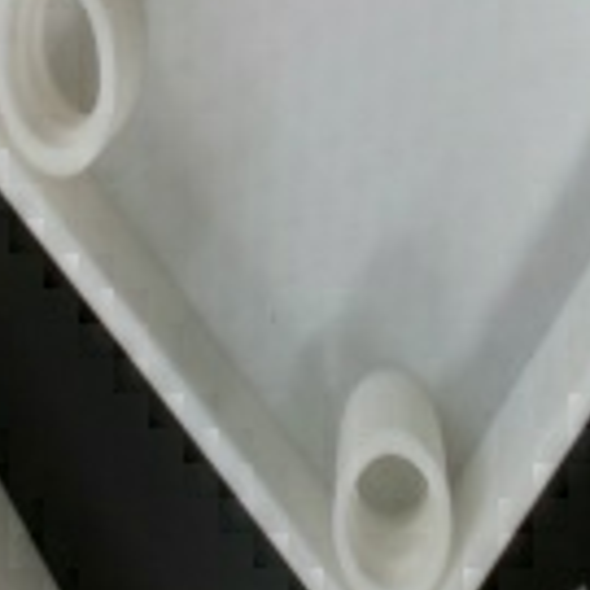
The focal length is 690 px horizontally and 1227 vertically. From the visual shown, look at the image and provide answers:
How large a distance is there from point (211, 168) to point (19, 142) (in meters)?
0.052

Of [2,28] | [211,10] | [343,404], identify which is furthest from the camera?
[343,404]

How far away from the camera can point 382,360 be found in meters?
0.208

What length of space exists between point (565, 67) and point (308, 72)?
2.67 inches

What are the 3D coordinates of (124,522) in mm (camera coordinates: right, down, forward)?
(-57, 43, 229)

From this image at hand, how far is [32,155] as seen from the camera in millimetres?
176

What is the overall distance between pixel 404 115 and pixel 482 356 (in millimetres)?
47

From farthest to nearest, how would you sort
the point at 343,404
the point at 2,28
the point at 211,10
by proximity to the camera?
the point at 343,404 → the point at 211,10 → the point at 2,28

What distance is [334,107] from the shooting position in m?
0.192

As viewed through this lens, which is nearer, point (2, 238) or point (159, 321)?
point (159, 321)

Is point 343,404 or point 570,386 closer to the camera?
point 570,386

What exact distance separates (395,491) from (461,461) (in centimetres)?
2.1

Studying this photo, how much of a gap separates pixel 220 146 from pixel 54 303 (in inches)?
2.43

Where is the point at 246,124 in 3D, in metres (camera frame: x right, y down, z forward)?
(-0.014, -0.027, 0.197)

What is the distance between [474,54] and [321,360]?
6.7cm

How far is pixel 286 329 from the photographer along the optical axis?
0.692 feet

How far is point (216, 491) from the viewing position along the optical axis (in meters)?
0.223

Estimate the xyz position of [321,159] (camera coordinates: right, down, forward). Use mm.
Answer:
(7, -21, 196)

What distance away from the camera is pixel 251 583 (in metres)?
0.229

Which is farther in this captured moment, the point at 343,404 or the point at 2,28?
the point at 343,404

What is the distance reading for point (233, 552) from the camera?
227 millimetres

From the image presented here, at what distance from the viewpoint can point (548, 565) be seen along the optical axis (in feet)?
0.719

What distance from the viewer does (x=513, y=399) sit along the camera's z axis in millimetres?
199
